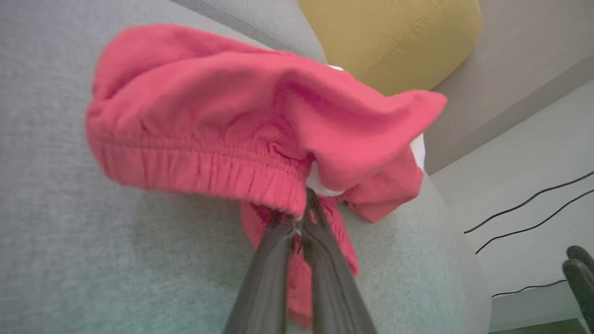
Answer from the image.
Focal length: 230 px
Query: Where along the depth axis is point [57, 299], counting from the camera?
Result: around 0.068 m
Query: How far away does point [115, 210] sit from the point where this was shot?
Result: around 0.090 m
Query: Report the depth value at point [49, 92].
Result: around 0.093 m
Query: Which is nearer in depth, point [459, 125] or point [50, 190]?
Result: point [50, 190]
